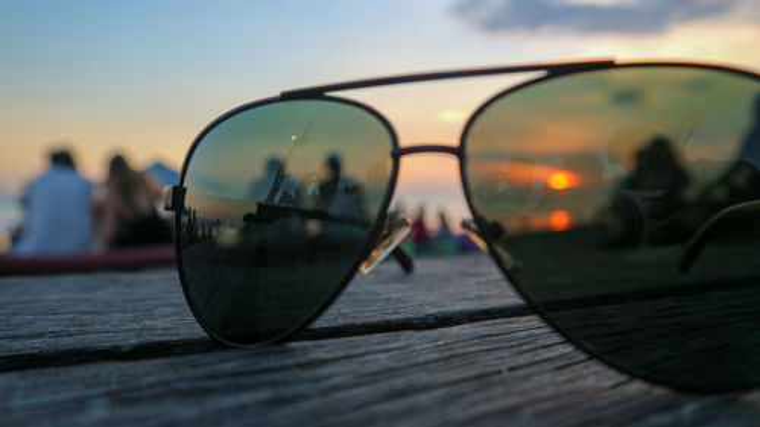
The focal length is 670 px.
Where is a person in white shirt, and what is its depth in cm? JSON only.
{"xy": [58, 211], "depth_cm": 483.3}
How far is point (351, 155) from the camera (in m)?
1.14
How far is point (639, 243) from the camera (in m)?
1.18
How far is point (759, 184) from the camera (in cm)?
106.3
